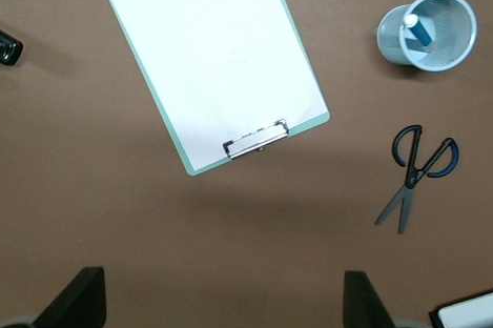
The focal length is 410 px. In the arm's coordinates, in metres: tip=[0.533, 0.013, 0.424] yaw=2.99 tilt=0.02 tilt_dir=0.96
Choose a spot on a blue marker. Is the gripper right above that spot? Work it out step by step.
Blue marker: at (412, 22)
Spot straight below the gripper: (246, 135)
Offset right in the picture ≈ 0.187 m
Offset up in the picture ≈ 0.141 m
Picture right, in the arm's axes = (cos(yaw), sin(yaw)) = (cos(2.99), sin(2.99)) = (-0.989, 0.151)
Picture up, in the arm's axes = (-sin(yaw), cos(yaw)) = (-0.151, -0.989)
Move = offset right * picture right + offset up * picture up = 0.187 * (-0.989, 0.151) + 0.141 * (-0.151, -0.989) = (-0.206, -0.111) m
New position = tip + move = (0.533, 0.013) + (-0.206, -0.111) = (0.327, -0.098) m
Distance to move = sqrt((-0.206)^2 + (-0.111)^2) = 0.234 m
Lined up (within 0.02 m)? 0.234 >= 0.02, so no
